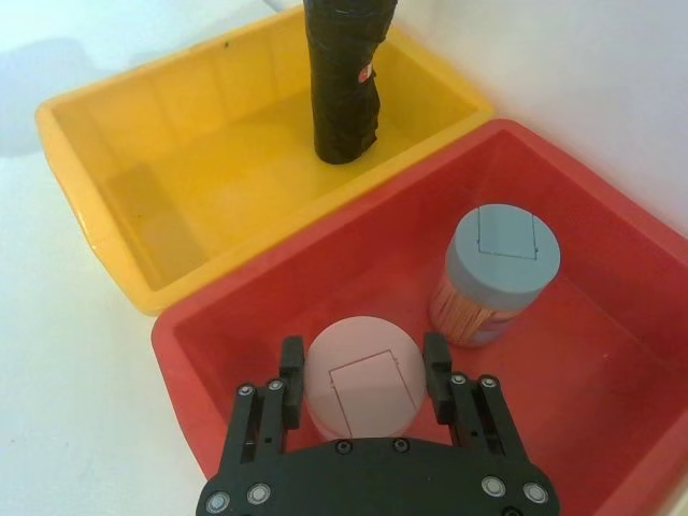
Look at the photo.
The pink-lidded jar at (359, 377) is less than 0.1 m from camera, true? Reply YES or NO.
NO
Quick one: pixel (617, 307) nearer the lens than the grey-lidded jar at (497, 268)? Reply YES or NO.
NO
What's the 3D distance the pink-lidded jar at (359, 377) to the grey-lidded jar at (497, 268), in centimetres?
It comes to 8.3 cm.
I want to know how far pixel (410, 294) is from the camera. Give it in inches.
That's 10.9 in.
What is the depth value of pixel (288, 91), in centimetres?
Roughly 37.4 cm.
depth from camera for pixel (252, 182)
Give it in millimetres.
327 mm.
